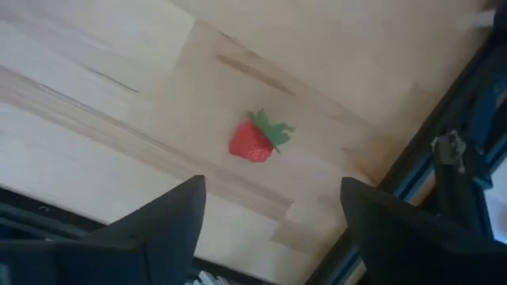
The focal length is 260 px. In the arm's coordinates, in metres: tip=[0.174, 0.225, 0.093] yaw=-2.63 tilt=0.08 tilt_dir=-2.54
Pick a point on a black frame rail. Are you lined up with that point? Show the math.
Black frame rail: pixel (451, 167)
Going straight down, the gripper lands at: (260, 122)
Gap right in the image ≈ 0.136 m
Gap up in the image ≈ -0.025 m
Image right, in the arm's axes = (cos(yaw), sin(yaw)) = (cos(-2.63), sin(-2.63)) = (-0.872, -0.490)
Image up, in the arm's axes = (-sin(yaw), cos(yaw)) = (0.490, -0.872)
Move = gap right × image right + gap up × image up = 0.136 × (-0.872, -0.490) + (-0.025) × (0.490, -0.872) = (-0.131, -0.045) m
Target = tip + move = (0.174, 0.225) + (-0.131, -0.045) = (0.043, 0.180) m
Distance to move = √((-0.131)² + (-0.045)²) = 0.139 m
Lined up (within 0.02 m)? 0.139 ≥ 0.02, so no
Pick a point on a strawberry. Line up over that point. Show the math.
Strawberry: pixel (257, 141)
Going straight down, the gripper lands at: (260, 122)
Gap right in the image ≈ -0.002 m
Gap up in the image ≈ -0.010 m
Image right, in the arm's axes = (cos(yaw), sin(yaw)) = (cos(-2.63), sin(-2.63)) = (-0.872, -0.490)
Image up, in the arm's axes = (-sin(yaw), cos(yaw)) = (0.490, -0.872)
Move = gap right × image right + gap up × image up = -0.002 × (-0.872, -0.490) + (-0.010) × (0.490, -0.872) = (-0.003, 0.010) m
Target = tip + move = (0.174, 0.225) + (-0.003, 0.010) = (0.171, 0.235) m
Distance to move = √((-0.003)² + 0.010²) = 0.010 m
Lined up already (within 0.02 m)? 0.010 < 0.02, so yes
